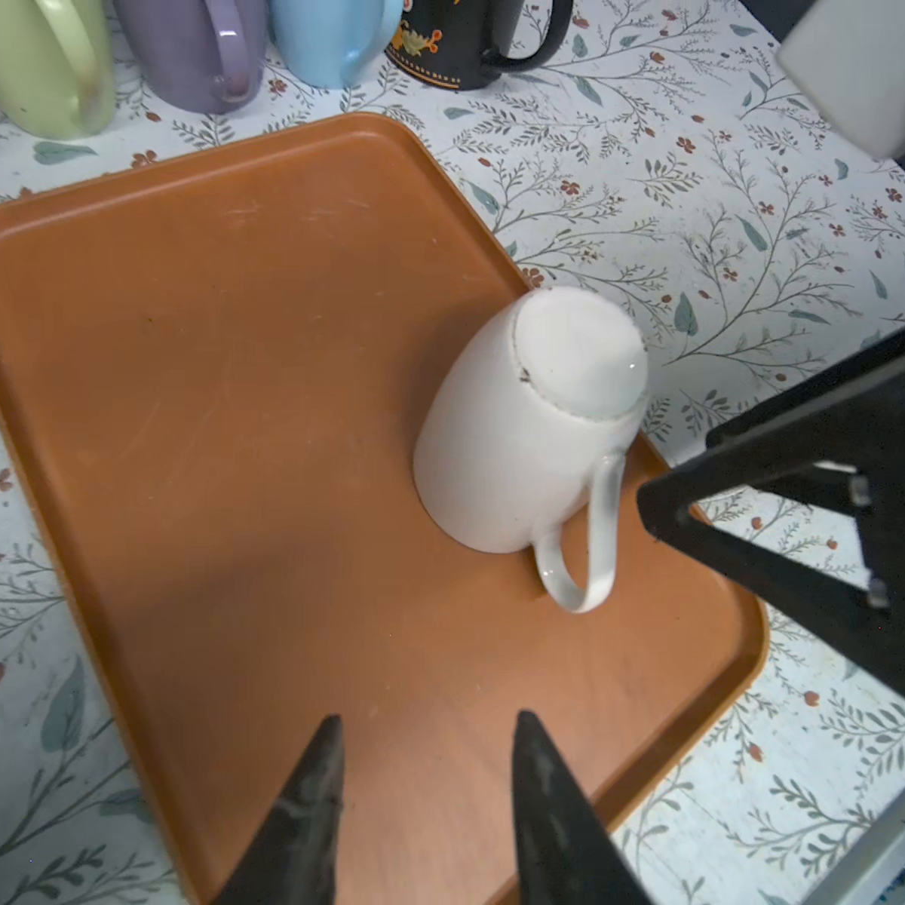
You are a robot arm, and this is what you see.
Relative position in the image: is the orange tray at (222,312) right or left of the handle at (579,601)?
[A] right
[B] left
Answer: [B] left
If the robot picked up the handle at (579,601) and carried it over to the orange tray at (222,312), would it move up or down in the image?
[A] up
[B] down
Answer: [A] up
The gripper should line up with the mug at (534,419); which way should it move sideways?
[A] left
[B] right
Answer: [B] right
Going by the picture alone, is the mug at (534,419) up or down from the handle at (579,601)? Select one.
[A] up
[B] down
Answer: [A] up
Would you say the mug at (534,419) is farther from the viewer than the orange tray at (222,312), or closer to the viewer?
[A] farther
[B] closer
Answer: [B] closer
